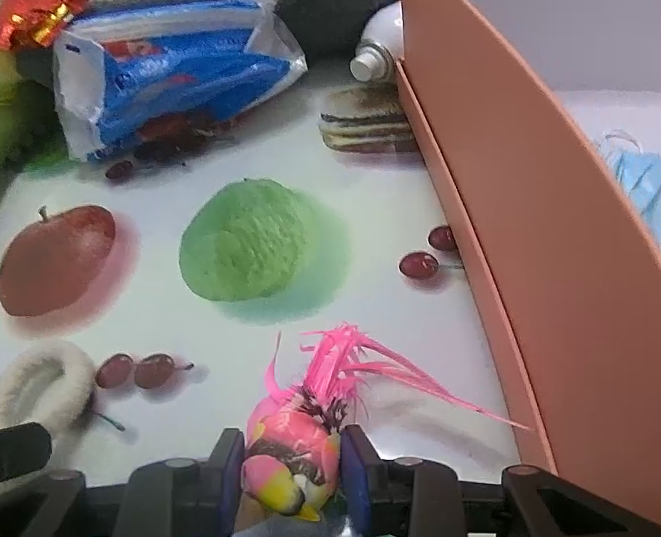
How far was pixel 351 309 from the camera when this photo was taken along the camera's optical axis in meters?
0.246

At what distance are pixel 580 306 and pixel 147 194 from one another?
0.264 meters

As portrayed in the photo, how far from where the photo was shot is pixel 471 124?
0.214 meters

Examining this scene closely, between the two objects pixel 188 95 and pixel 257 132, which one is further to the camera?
pixel 257 132

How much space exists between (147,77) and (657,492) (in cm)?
30.9

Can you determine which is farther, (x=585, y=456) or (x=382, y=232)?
(x=382, y=232)

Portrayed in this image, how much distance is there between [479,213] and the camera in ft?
0.727

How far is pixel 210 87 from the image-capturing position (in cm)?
31.1

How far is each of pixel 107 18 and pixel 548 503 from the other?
34.4 cm

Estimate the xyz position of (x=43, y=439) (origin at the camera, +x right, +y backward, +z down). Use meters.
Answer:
(-0.109, -0.172, 0.064)

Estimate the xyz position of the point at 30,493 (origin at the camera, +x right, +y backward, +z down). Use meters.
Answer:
(-0.050, -0.073, 0.037)

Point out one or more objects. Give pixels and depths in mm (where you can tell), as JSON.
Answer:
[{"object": "blue mask", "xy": [642, 180], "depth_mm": 257}, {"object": "pink toy bird", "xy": [290, 449], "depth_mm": 132}, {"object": "hair tie", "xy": [45, 387]}, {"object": "open salmon box", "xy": [529, 230], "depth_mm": 169}]

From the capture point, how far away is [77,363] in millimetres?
221

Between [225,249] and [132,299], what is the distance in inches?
2.21

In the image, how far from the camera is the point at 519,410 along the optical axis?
7.42 inches

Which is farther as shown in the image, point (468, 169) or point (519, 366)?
point (468, 169)

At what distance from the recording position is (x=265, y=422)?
0.457 feet

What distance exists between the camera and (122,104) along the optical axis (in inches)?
11.44
